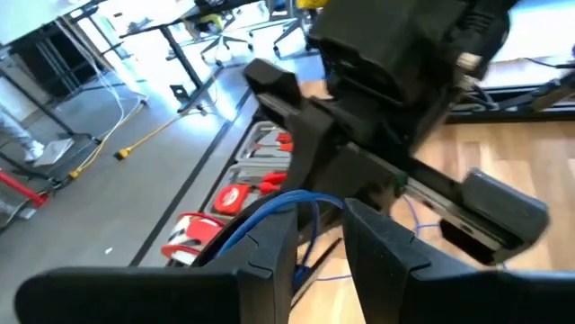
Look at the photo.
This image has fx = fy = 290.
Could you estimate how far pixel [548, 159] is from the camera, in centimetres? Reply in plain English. Along the camera's viewing axis, pixel [548, 159] is 41.2 cm out.
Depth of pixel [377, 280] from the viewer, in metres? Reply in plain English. Along the camera's viewing axis, pixel [377, 280] is 0.072 m out.
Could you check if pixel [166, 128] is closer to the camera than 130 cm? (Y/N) N
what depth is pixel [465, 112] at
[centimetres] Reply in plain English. The range from the camera to pixel [465, 112] is 50.0 cm.
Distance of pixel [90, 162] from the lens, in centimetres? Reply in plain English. In this image, the depth of pixel [90, 162] is roughly 281.6 cm.
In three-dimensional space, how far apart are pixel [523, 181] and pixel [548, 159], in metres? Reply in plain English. The direct distance between pixel [523, 181] and pixel [548, 159] works out to 0.054 m.
